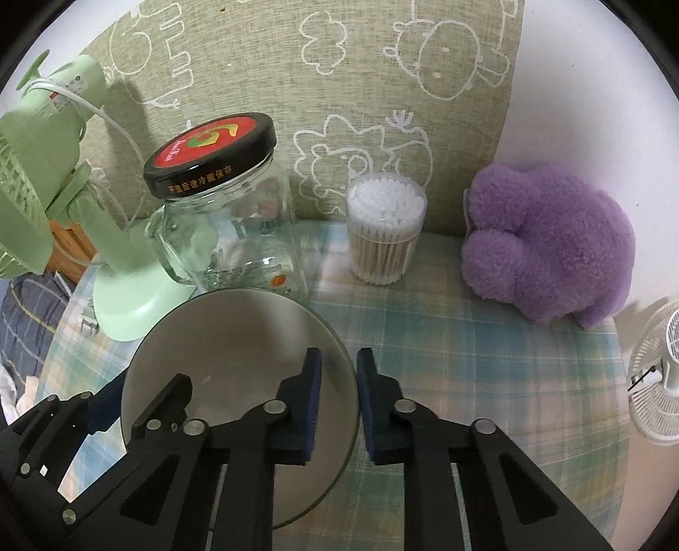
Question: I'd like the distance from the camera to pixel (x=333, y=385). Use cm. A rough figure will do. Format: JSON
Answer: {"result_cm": 12}

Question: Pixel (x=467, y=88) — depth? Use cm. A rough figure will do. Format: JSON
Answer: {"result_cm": 13}

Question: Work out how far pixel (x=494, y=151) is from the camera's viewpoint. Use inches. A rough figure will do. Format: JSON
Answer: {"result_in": 7}

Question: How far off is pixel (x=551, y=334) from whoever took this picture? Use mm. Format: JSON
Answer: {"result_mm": 180}

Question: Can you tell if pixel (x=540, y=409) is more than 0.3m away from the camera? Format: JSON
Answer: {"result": false}

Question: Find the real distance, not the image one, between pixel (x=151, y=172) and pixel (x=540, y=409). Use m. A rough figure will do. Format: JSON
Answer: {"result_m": 0.30}

